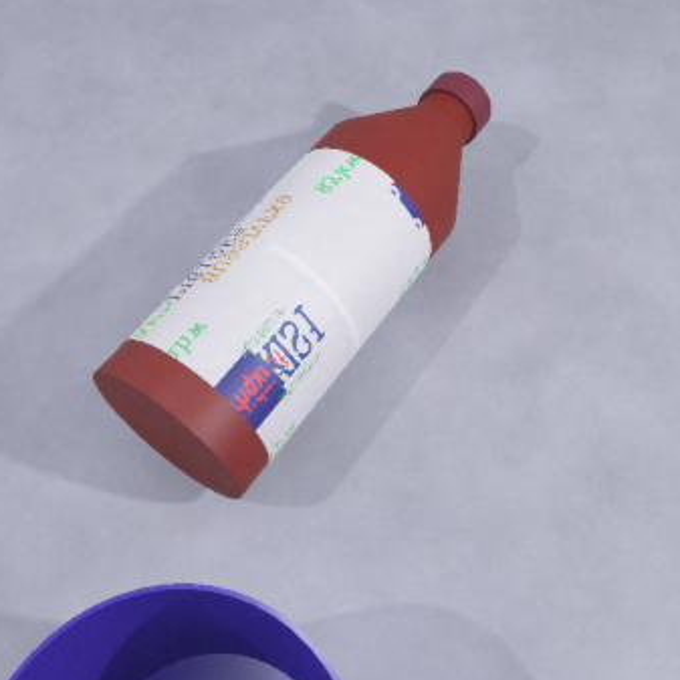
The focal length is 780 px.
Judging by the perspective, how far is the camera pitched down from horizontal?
60 deg.

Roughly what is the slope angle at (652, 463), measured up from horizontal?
0 deg.

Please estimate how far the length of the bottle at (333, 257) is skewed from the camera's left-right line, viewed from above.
55 deg.

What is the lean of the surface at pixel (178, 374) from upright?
85 deg.

